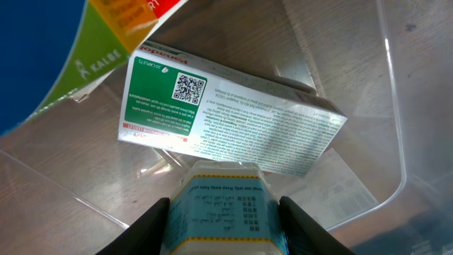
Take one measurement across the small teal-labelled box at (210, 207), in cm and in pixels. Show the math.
Physical size ≈ 4.0 cm
Endpoints: (169, 207), (277, 207)
Size in the image = 277 - 169 = 108 px
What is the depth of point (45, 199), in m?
0.181
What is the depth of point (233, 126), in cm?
12.4
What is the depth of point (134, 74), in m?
0.108
